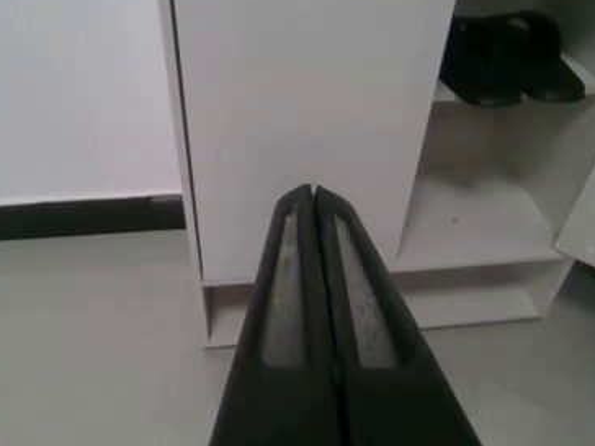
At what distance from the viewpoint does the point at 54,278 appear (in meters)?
0.907

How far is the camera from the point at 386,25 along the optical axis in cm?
51.8

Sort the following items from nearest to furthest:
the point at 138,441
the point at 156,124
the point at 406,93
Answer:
the point at 406,93, the point at 138,441, the point at 156,124

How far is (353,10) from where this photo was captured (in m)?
0.502

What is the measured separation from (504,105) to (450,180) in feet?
0.927

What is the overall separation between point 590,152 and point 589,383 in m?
0.362

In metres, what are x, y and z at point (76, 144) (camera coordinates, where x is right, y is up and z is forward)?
(-0.369, 0.131, 0.873)

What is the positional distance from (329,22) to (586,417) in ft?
2.230

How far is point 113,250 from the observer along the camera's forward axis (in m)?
0.955

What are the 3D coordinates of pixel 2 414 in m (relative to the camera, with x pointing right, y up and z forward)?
(-0.422, -0.273, 0.737)

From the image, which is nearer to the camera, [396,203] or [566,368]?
[396,203]

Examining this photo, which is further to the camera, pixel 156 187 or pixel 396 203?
pixel 156 187

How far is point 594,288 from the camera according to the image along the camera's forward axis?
985 millimetres

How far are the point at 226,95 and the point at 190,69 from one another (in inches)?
1.76

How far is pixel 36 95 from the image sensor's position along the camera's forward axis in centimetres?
80.9

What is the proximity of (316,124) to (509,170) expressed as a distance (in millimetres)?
504

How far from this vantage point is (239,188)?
0.609 m

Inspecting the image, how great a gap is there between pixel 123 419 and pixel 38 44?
554 millimetres

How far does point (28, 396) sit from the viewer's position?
2.481ft

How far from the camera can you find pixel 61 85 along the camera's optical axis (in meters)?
0.806

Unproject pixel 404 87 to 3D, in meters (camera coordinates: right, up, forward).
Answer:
(0.111, 0.142, 0.567)

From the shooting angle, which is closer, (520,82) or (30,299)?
(520,82)

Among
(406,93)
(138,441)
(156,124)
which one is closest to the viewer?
(406,93)
